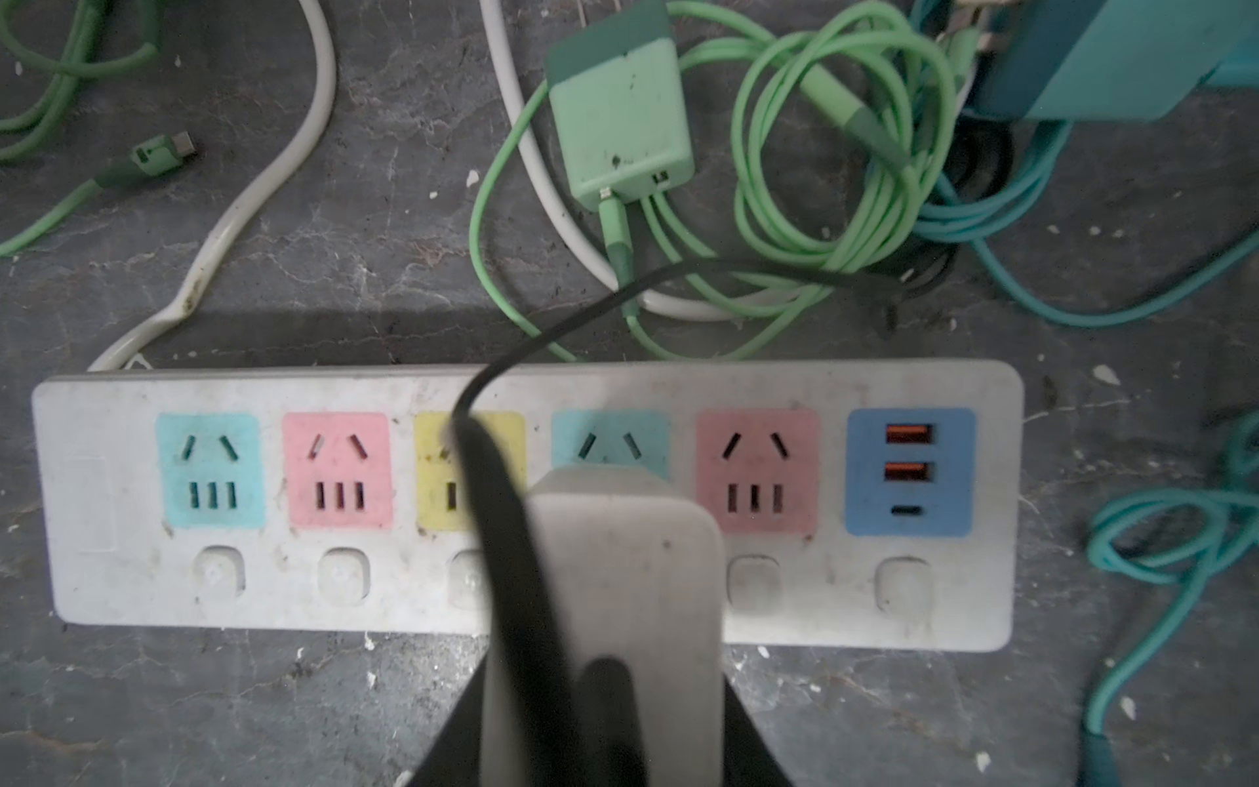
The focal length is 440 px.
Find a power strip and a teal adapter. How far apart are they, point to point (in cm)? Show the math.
Power strip: pixel (251, 498), depth ~ 13.8 cm
Teal adapter: pixel (618, 107), depth ~ 13.7 cm
Gap across the image ~ 16.2 cm
Depth gap = 13.8 - 13.7 = 0.1 cm
Total distance = sqrt(gap across the image**2 + depth gap**2) = sqrt(16.2**2 + 0.1**2) = 16.2 cm
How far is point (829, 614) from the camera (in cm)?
12.6
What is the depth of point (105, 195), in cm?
18.1
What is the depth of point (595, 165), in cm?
13.9
